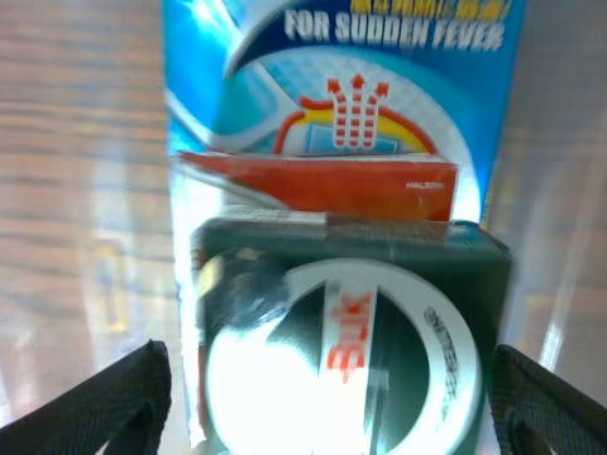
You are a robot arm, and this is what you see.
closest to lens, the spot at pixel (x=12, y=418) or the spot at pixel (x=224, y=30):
The spot at pixel (x=224, y=30)
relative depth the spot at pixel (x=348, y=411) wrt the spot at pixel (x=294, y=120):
-3.3 centimetres
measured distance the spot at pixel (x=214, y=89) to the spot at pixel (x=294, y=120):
2.5 centimetres
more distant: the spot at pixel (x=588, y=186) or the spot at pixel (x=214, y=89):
The spot at pixel (x=588, y=186)
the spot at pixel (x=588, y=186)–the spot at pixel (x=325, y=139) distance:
11.5 centimetres
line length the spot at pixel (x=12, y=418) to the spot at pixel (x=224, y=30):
21.6 centimetres
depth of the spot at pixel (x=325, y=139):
12.5 centimetres
